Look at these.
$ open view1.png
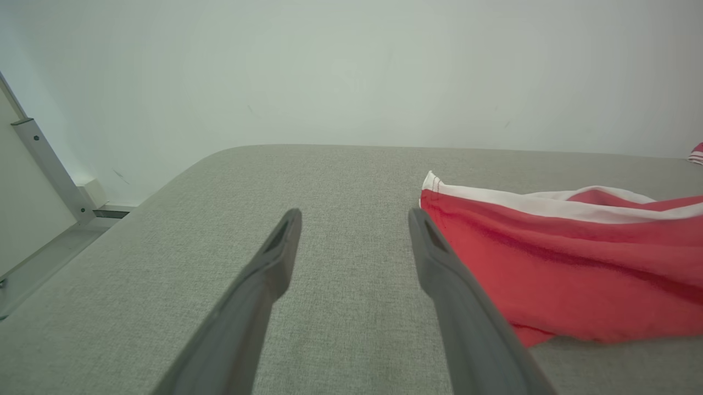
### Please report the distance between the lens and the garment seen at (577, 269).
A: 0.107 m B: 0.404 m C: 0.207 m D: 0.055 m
C

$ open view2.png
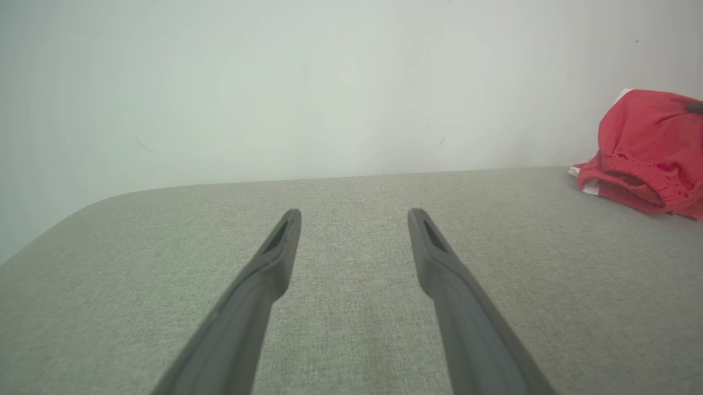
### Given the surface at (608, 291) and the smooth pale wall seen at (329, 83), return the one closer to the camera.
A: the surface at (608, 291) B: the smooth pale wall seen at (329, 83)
A

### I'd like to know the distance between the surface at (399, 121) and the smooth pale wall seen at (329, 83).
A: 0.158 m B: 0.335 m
A

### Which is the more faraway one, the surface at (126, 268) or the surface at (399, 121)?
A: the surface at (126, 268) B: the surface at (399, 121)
B

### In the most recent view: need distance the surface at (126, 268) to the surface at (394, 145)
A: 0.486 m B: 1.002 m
A

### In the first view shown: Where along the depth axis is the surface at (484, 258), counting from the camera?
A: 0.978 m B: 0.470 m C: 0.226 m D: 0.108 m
C

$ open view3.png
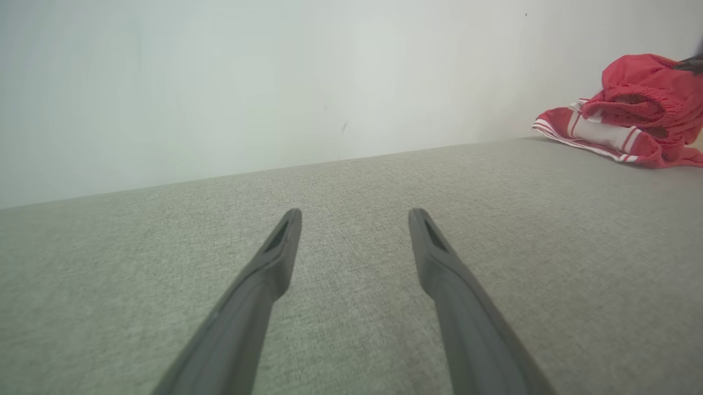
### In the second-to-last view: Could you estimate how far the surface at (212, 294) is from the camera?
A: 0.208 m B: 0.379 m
A

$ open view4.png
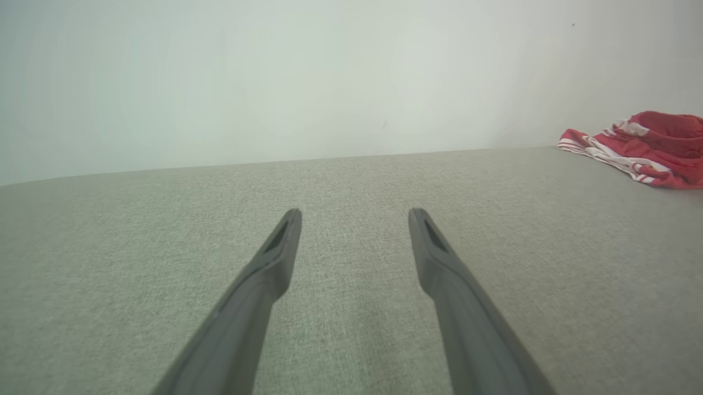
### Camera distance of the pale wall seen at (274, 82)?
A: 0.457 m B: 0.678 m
A

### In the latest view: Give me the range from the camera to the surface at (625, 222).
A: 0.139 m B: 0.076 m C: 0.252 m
C

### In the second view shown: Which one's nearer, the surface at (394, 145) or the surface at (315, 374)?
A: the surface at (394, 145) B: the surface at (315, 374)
B

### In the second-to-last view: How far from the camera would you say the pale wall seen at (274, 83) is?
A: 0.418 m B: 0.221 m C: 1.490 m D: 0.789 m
A

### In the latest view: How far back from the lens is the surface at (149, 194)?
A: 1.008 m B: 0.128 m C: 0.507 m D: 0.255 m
D

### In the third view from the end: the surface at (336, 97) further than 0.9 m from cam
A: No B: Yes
A

